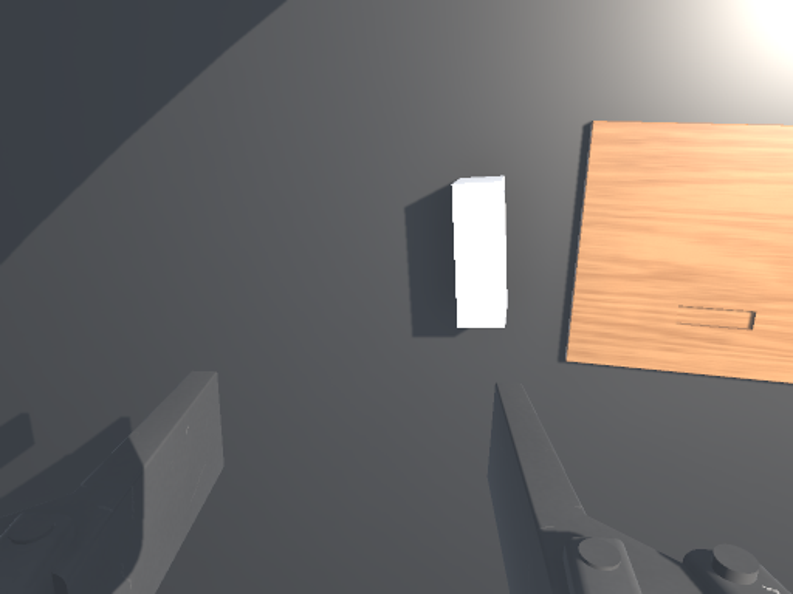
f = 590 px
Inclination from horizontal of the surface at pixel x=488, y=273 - 0°
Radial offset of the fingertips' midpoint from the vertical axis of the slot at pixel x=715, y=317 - 18 cm
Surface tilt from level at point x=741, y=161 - 0°
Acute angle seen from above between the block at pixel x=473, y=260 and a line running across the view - 86°
